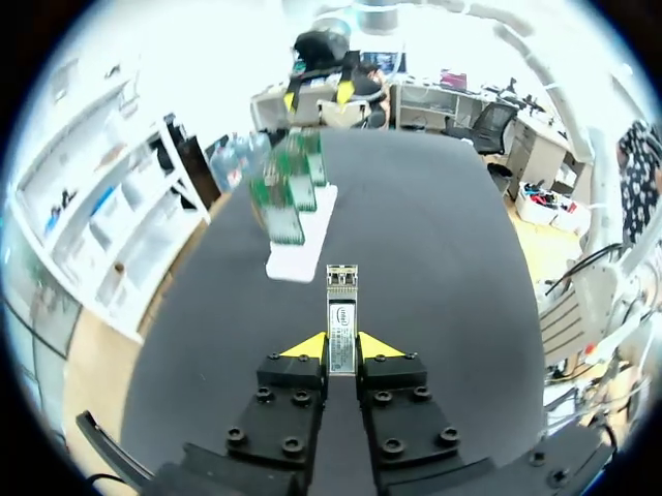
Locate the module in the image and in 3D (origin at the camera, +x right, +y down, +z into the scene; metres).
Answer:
(340, 310), at (0.000, 0.027, 0.099)

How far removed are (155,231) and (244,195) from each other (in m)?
1.370

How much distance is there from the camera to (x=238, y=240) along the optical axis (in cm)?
39.8

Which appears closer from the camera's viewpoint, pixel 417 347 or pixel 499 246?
pixel 417 347

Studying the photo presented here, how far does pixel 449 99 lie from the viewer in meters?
1.963

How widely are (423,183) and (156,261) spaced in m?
1.720

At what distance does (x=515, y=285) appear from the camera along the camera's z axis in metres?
0.278

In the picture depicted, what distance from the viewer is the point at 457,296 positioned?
28.5 centimetres

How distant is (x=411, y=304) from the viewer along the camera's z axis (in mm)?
287

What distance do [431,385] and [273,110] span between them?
3621 millimetres

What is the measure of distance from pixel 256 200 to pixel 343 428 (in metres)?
0.303

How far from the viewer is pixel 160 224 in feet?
3.801

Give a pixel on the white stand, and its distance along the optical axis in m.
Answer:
(299, 253), 0.358 m

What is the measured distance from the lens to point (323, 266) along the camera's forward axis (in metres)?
0.342

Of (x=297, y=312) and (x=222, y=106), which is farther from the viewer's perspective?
(x=222, y=106)

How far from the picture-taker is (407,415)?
0.054 m

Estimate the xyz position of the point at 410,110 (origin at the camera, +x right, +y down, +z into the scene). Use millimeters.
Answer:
(886, -1840, 2267)

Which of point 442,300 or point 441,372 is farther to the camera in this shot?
point 442,300

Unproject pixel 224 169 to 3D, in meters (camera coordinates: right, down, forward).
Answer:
(-1.123, -0.800, 1.781)
